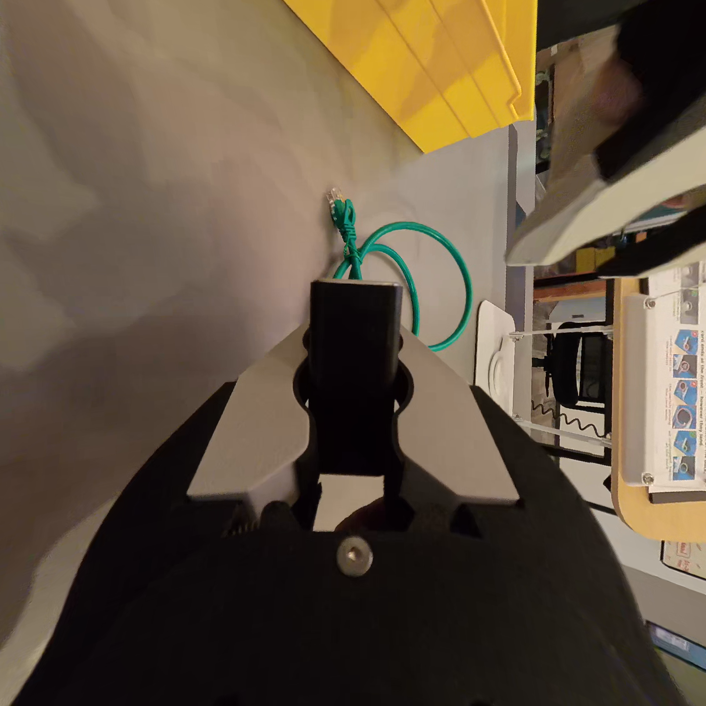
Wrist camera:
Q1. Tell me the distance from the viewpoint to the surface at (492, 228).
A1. approximately 474mm

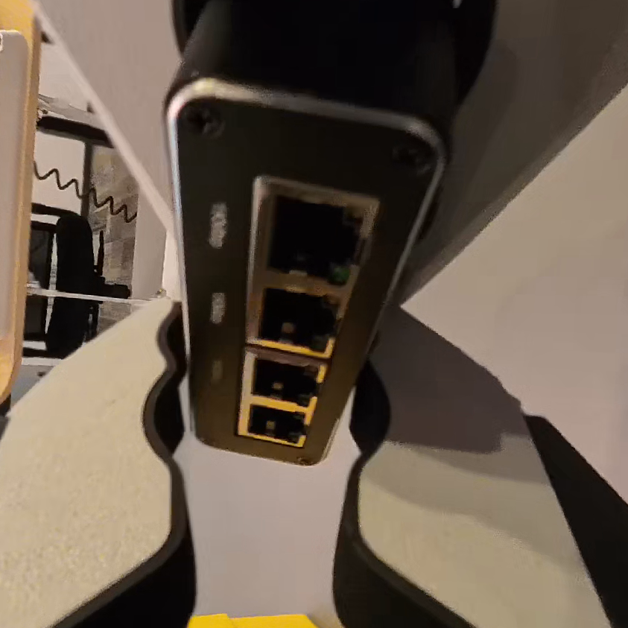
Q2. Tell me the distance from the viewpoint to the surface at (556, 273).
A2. approximately 226mm

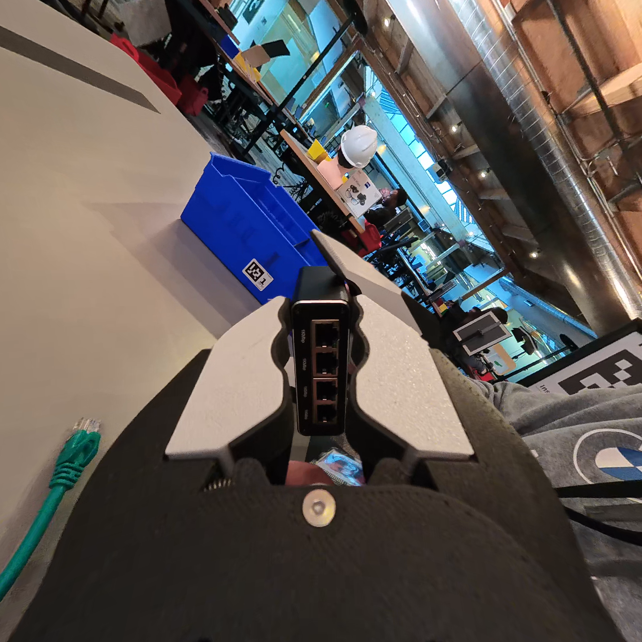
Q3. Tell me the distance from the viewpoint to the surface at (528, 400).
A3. approximately 368mm

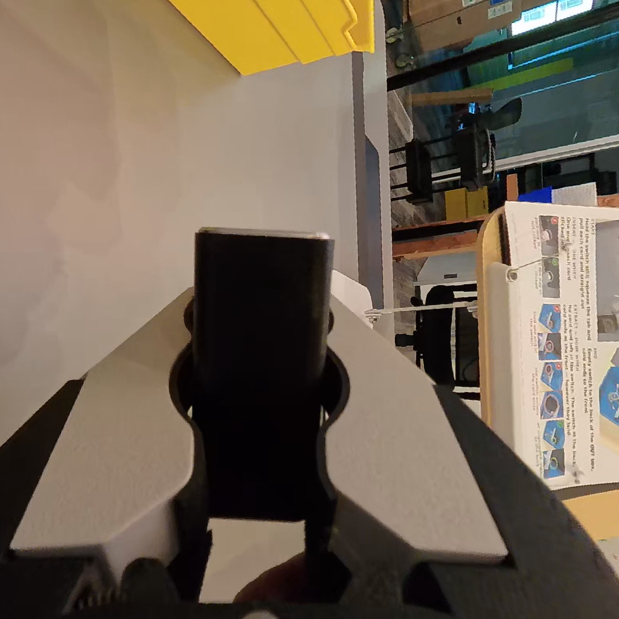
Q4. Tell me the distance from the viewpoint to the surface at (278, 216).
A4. approximately 405mm

